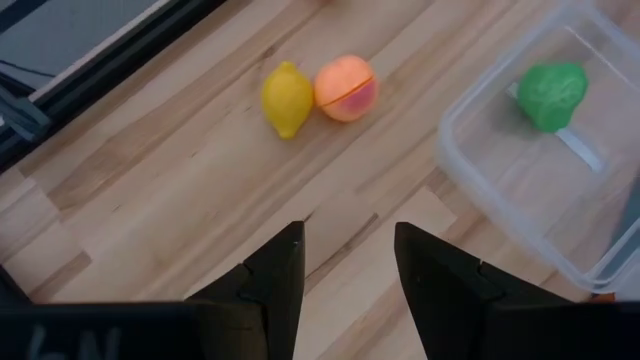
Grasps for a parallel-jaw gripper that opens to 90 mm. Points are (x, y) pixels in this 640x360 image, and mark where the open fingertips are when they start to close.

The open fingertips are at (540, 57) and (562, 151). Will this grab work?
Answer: Yes

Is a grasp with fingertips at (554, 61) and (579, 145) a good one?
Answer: No

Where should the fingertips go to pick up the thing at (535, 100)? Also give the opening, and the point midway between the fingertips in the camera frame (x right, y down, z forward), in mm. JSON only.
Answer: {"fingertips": [[515, 65], [562, 142]], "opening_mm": 80, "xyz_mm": [196, -72, 290]}

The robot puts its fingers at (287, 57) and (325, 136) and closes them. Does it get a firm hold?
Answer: Yes

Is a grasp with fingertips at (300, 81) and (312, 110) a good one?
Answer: No

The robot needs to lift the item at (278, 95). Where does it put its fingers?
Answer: [[307, 66], [328, 135]]

